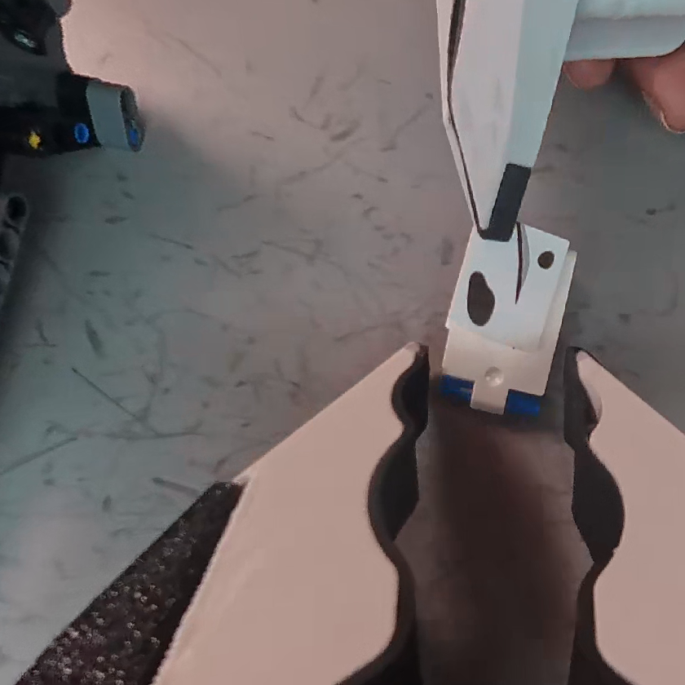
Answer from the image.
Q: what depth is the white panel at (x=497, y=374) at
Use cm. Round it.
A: 15 centimeters
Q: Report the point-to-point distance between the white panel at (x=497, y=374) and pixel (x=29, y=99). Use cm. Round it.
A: 12 centimeters
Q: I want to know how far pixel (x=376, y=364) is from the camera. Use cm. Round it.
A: 16 centimeters
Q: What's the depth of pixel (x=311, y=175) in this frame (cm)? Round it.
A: 18 centimeters
